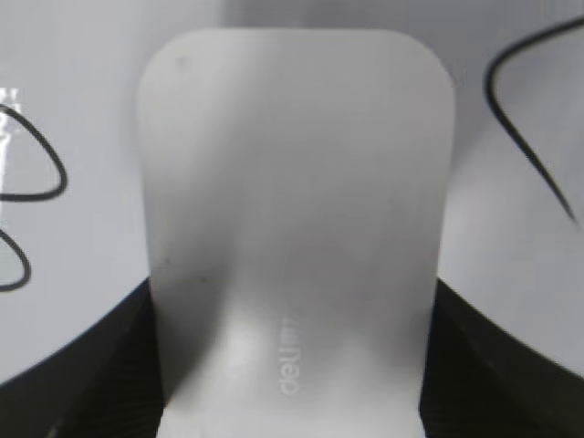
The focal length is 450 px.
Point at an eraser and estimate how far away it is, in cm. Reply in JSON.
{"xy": [292, 182], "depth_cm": 9.1}
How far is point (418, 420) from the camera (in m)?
0.103
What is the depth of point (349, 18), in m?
0.135
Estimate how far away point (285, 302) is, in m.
0.097
